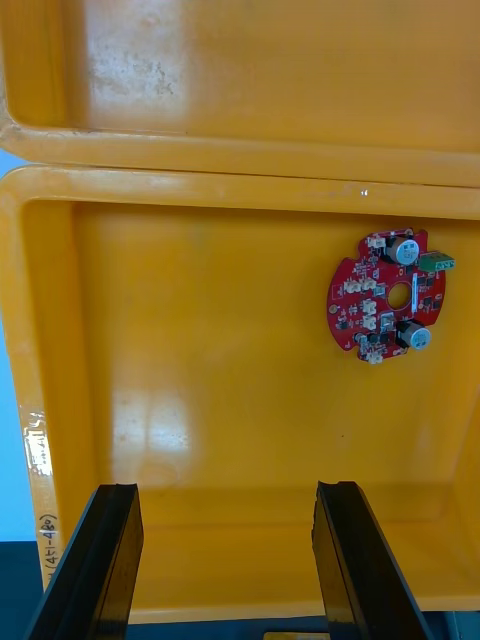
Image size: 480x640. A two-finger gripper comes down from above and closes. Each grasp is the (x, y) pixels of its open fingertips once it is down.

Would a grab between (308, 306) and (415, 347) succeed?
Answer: Yes

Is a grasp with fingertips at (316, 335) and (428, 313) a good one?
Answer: Yes

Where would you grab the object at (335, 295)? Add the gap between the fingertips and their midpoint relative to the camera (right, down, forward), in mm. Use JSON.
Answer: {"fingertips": [[314, 292], [428, 323]], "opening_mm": 89, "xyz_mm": [99, -1, 272]}

